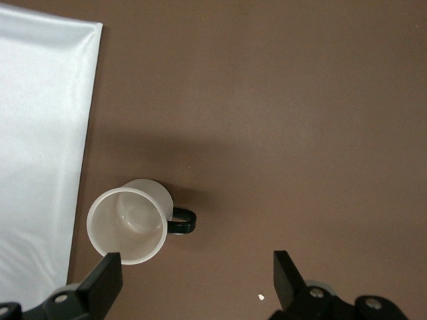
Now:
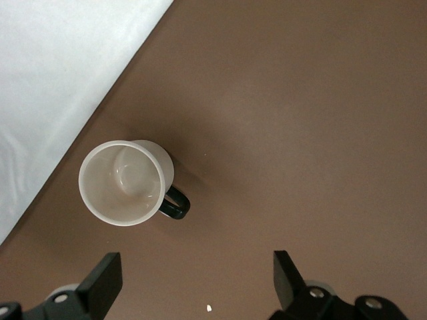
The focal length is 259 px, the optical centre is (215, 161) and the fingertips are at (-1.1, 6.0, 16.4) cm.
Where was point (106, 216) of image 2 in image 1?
[128, 259]
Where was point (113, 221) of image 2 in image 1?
[136, 260]
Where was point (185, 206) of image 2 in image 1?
[191, 219]
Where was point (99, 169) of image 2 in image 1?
[105, 222]
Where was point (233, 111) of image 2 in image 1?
[193, 118]
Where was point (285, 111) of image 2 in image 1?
[236, 95]
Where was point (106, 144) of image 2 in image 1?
[100, 198]
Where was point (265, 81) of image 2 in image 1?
[207, 80]
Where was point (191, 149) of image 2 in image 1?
[175, 168]
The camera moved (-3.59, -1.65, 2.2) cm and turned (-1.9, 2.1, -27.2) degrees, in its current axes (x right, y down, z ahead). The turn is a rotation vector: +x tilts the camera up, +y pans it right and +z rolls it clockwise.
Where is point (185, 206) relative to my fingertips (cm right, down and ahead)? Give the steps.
Match in image 1: (191, 219)
Lens distortion: small
Without the rotation = (191, 219) rotated by (1.9, -2.1, 27.2) degrees = (160, 191)
Parallax in x = 160 - 185 = -25 px
Pixels from centre = 160 - 215 = -55 px
Depth = (focal length × move right - pixels from centre × move ahead) / parallax = (259 × (-3.59) - (-55) × 2.2) / (-25) = (-929.81 - (-121)) / (-25) = -808.81 / (-25) = 32.4 cm
Right of the camera = (x - centre x) × depth / focal length = (185 - 215) × 32.4 / 259 = -3.8 cm
Down from the camera = (y - centre y) × depth / focal length = (206 - 161) × 32.4 / 259 = 5.6 cm
From the fingertips = (right, down, depth) - fingertips = (-3.8, 5.6, 32.4) - (-1.1, 6.0, 16.4) = (-2.7, -0.4, 16.0) cm
Would the fingertips close on that exact spot? no
